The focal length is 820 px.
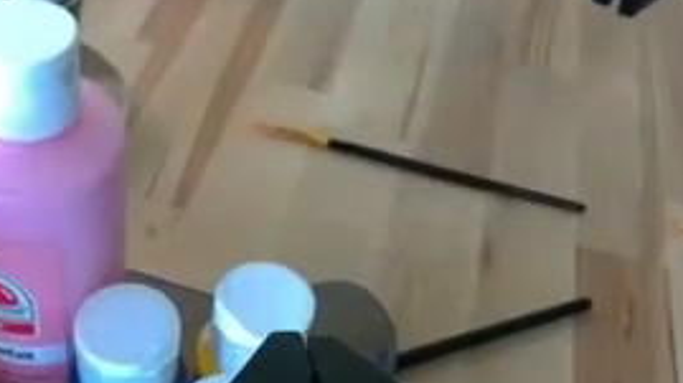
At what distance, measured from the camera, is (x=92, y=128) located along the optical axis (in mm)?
195

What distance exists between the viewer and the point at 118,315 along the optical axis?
0.663 feet

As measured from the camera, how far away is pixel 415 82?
47.7cm

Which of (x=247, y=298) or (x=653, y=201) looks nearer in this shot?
(x=247, y=298)

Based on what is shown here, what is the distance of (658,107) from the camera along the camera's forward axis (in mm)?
499

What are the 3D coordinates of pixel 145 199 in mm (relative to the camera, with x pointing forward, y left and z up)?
(374, 91, -3)

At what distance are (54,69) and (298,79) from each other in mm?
286

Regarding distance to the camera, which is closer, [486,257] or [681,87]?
[486,257]

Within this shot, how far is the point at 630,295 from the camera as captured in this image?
38.7 cm

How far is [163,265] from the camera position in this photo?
34.9 cm

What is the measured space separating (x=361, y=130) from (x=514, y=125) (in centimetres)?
8.6

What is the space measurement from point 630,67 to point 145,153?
0.302m

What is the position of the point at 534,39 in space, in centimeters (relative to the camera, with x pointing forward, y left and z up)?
(52.9, -11.6, 9.2)

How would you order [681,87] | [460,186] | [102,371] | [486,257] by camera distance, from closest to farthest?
[102,371] < [486,257] < [460,186] < [681,87]

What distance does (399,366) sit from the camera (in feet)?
1.089

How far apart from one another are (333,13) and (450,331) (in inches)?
9.34

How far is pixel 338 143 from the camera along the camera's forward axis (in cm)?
42.2

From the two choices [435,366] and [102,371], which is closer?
[102,371]

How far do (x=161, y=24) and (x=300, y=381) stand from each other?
416mm

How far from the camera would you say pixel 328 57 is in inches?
18.87

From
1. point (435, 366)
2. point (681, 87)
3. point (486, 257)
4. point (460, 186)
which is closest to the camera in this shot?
point (435, 366)

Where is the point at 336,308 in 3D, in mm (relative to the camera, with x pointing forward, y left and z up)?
(250, 2, -36)

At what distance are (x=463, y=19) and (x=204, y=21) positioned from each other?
6.40 inches
